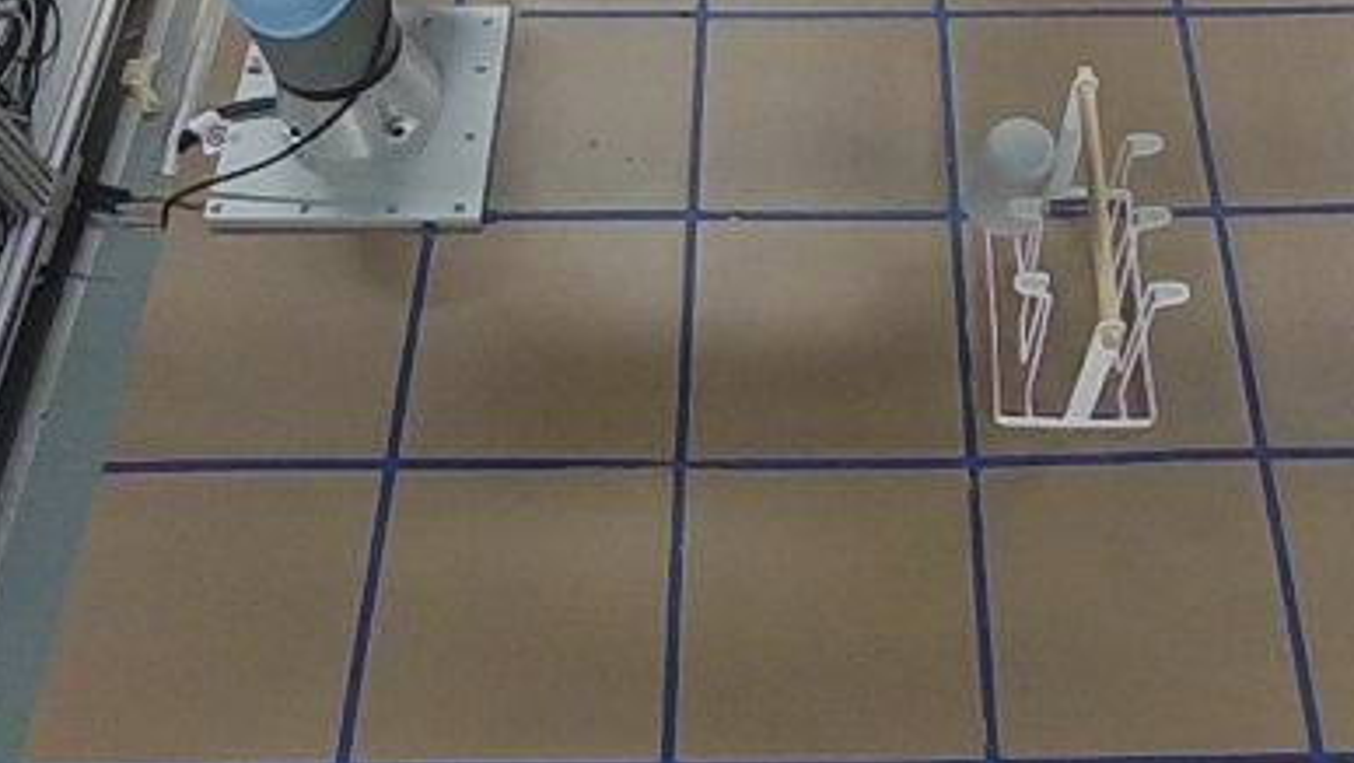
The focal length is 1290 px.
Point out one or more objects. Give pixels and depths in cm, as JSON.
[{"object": "white wire cup rack", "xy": [1068, 309], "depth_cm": 112.7}]
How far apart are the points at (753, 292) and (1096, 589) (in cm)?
38.2
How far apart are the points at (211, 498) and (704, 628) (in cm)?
41.9
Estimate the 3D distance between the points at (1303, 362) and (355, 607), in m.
0.800
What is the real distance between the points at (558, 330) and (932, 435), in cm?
33.6
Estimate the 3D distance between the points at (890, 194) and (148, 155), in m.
1.524
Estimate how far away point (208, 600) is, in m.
1.007
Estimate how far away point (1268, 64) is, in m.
1.260
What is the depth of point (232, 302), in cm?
113.8
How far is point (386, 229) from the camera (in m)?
1.176
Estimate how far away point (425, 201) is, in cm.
117.6
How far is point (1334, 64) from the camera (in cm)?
125.9
